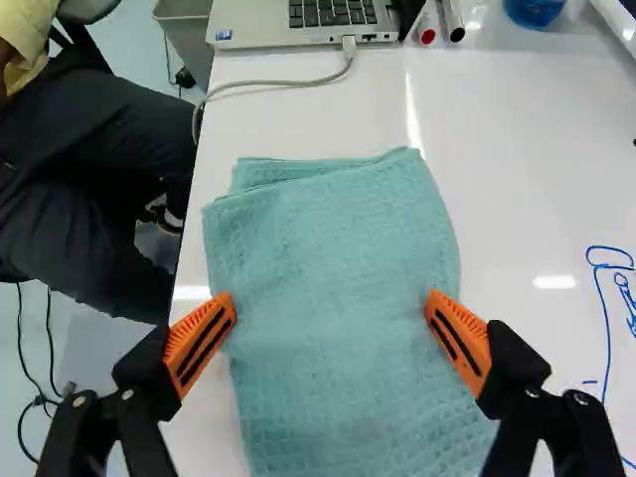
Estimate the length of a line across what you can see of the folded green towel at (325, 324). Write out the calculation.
Physical size ≈ 16.5 cm
Endpoints: (223, 347), (457, 296)
Size in pixels = √((457 − 223)² + (347 − 296)²) = 239 px
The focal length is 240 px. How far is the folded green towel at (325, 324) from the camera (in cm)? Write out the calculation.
Depth = focal length × physical size / size in pixels = 240 × 16.5 / 239 = 16.6 cm
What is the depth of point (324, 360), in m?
0.155
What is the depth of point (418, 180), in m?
0.204
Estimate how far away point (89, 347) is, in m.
0.870
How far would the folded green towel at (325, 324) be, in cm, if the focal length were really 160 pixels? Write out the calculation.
Depth = focal length × physical size / size in pixels = 160 × 16.5 / 239 = 11.0 cm
